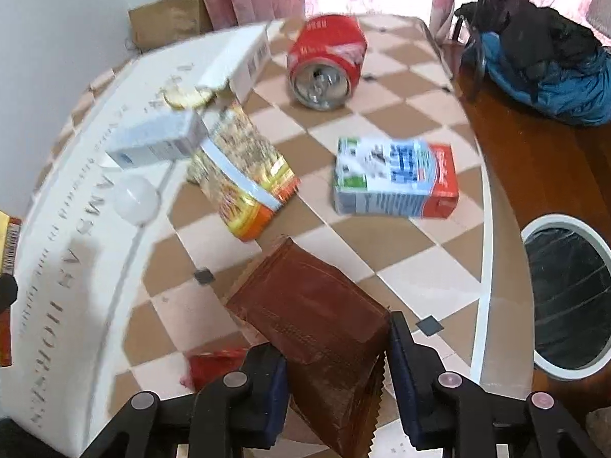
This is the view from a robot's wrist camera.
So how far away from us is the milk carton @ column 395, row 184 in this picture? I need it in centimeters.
20.4 centimeters

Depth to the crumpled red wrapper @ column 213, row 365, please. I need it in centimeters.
13.4 centimeters

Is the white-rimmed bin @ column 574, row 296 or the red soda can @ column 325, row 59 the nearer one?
the red soda can

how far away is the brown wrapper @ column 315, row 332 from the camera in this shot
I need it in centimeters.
9.6 centimeters

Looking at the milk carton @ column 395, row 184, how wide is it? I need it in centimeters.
5.5 centimeters

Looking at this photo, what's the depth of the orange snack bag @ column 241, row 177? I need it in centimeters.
20.8 centimeters

